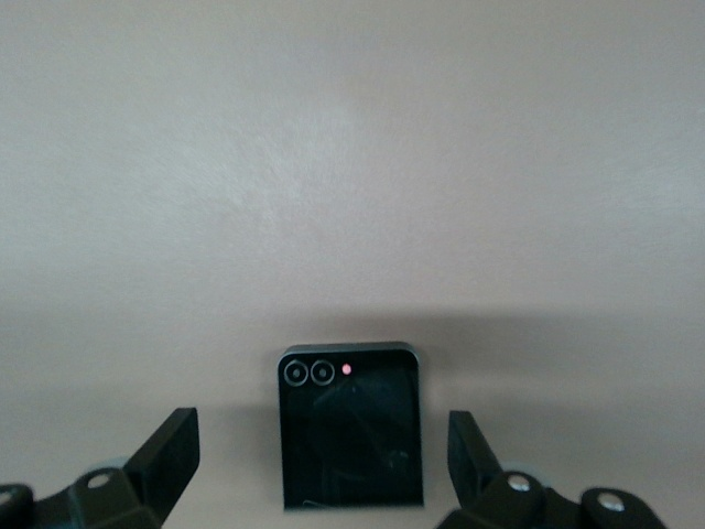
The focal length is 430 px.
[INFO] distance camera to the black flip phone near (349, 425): 21 cm
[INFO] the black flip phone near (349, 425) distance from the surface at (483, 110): 18 cm
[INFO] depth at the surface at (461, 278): 22 cm
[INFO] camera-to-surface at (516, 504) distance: 10 cm
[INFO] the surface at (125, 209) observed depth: 23 cm
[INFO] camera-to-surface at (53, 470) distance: 23 cm
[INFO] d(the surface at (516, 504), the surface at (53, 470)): 25 cm
